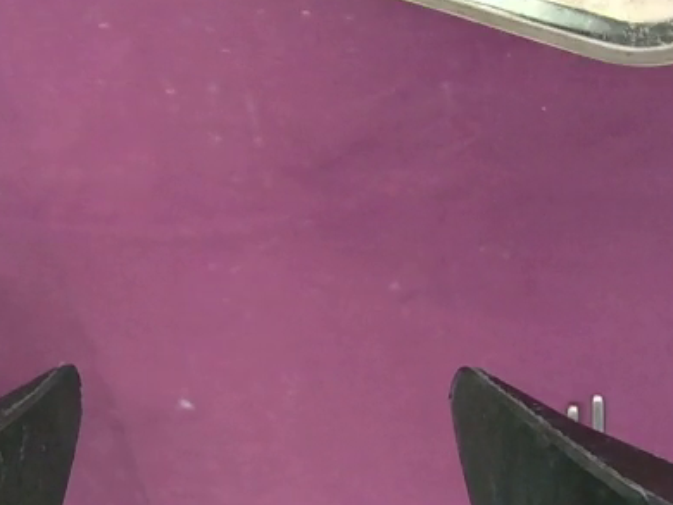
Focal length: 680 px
Checking the spot at column 625, row 336 against the spot at column 154, row 492, the one with less depth is the spot at column 625, row 336.
The range from the camera to the spot at column 245, row 471 is 36.9 centimetres.
Of the spot at column 245, row 338 and the spot at column 430, row 99, the one with the larger depth is the spot at column 245, row 338.
The picture puts the spot at column 620, row 137 at a depth of 21.9 centimetres.
In this image, the depth of the spot at column 252, row 333 is roughly 31.4 centimetres.
